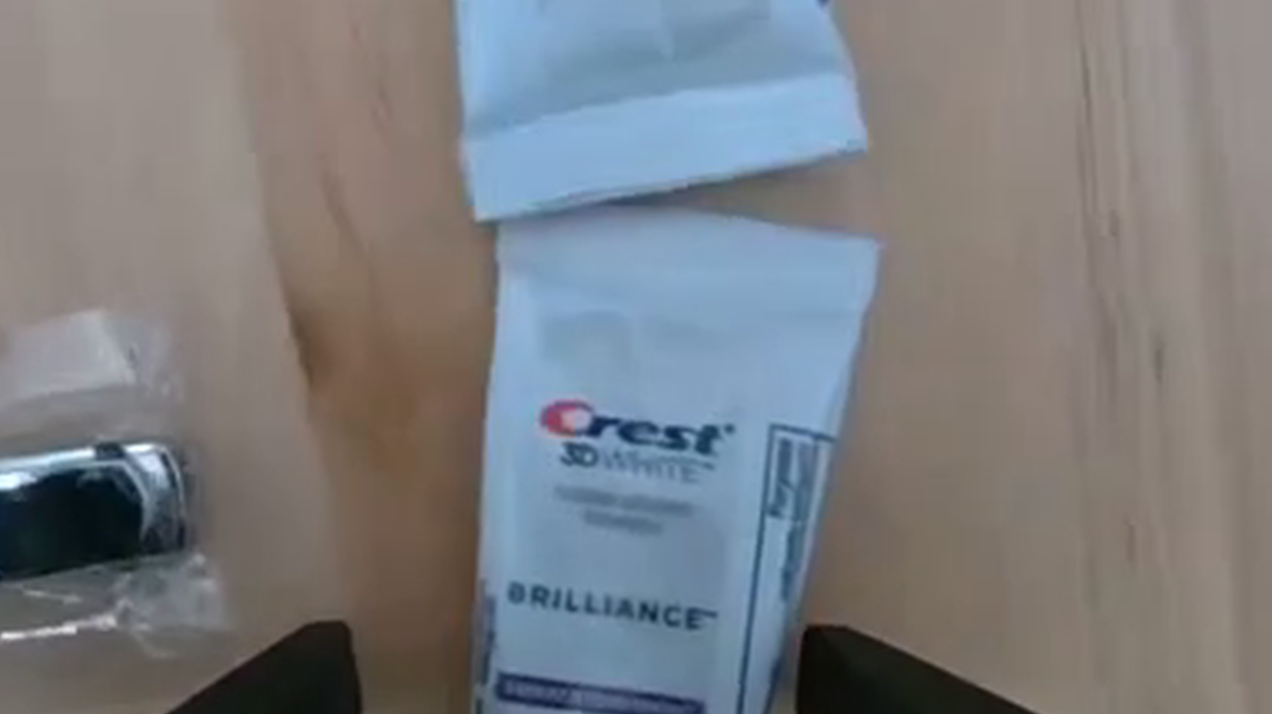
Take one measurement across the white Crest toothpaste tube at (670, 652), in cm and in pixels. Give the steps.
Physical size ≈ 2.8 cm
Edges: (480, 638), (778, 660)
Apparent size = √((778 − 480)² + (660 − 638)²) = 299 px
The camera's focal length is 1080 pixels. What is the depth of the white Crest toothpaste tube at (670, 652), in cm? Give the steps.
Distance = focal length × physical size ÷ apparent size = 1080 × 2.8 ÷ 299 = 10.1 cm
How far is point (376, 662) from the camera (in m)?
0.11
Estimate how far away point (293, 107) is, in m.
0.10
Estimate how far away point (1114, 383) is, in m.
0.11
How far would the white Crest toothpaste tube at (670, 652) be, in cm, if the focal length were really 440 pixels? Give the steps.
Distance = focal length × physical size ÷ apparent size = 440 × 2.8 ÷ 299 = 4.1 cm
